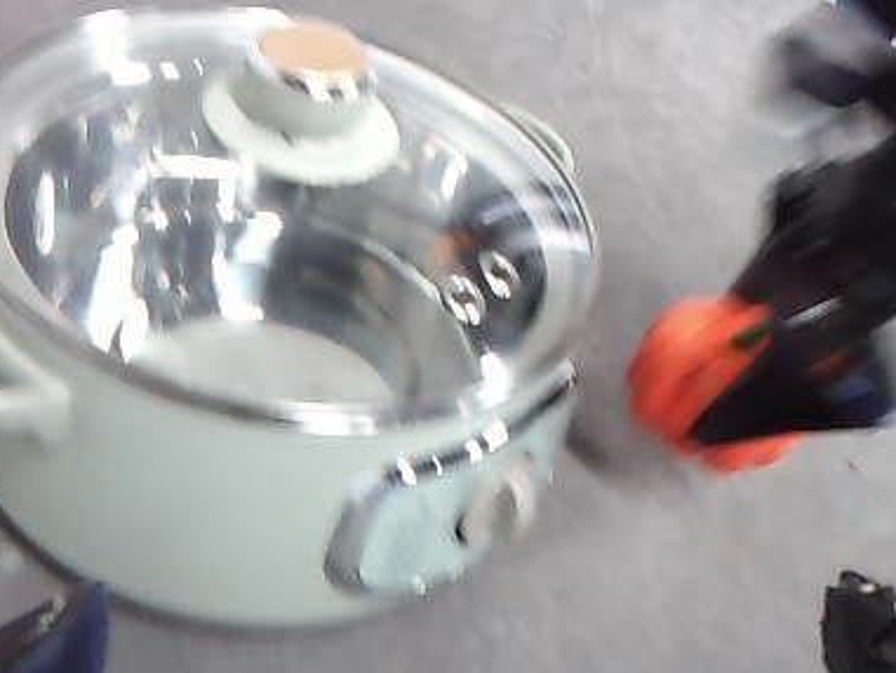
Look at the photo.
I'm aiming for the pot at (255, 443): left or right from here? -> Left.
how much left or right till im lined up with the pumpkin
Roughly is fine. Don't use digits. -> One hundred five millimetres to the right.
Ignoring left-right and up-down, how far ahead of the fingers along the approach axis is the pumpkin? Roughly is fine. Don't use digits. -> Three hundred twenty millimetres.
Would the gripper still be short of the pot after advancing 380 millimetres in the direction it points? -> No.
